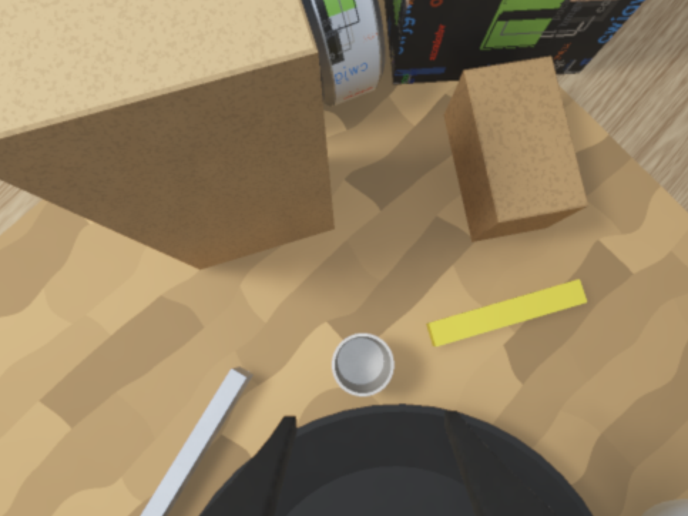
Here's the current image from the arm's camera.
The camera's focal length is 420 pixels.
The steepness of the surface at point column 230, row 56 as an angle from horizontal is 0°.
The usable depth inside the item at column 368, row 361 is 3.1 cm.
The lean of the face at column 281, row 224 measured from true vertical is 0°.
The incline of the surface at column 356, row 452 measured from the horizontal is 31°.
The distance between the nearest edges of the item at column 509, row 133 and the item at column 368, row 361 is 8.4 cm.
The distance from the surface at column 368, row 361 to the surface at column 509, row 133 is 14.7 cm.
